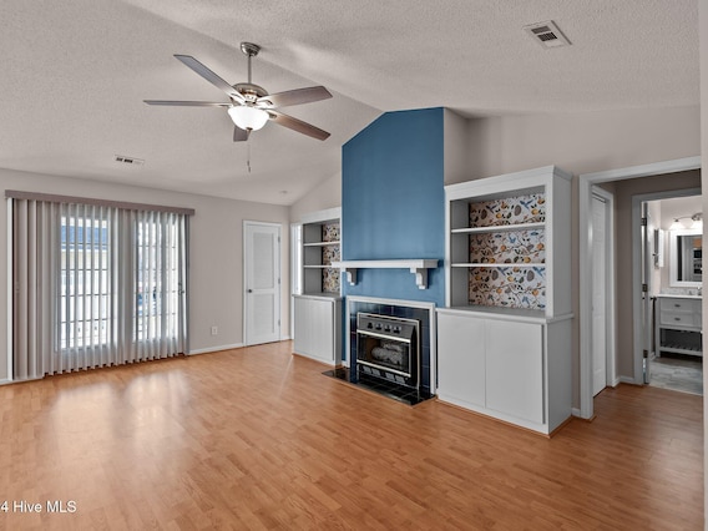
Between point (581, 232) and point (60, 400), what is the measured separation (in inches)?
207

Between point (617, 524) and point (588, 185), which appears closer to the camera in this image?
point (617, 524)

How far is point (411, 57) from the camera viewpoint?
2600 mm

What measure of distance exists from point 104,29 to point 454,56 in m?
2.30

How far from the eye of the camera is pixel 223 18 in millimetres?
2359

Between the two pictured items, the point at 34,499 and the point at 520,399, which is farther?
the point at 520,399

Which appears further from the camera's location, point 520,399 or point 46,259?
point 46,259

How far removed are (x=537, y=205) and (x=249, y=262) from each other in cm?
456

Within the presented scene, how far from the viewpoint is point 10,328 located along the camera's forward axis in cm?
442

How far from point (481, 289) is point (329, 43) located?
2723mm

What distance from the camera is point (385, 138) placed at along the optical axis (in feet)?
14.7

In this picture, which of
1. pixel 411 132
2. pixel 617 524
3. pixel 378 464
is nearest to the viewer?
pixel 617 524

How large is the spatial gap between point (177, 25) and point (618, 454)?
4.26 meters

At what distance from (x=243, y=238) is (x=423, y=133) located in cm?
359

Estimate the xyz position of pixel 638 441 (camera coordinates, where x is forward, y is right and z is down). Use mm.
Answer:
(2844, 2165, 1339)

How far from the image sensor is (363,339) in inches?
182

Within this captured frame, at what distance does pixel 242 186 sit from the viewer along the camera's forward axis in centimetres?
574

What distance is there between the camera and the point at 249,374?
4.72m

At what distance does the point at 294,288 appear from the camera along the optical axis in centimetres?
706

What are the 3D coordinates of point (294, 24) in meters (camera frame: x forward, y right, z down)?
(2.33, -0.36, -1.47)

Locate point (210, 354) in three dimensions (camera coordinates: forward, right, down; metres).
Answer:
(5.81, -2.17, 1.35)

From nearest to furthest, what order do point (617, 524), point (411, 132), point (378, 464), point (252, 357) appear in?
point (617, 524), point (378, 464), point (411, 132), point (252, 357)

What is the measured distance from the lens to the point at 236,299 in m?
6.27
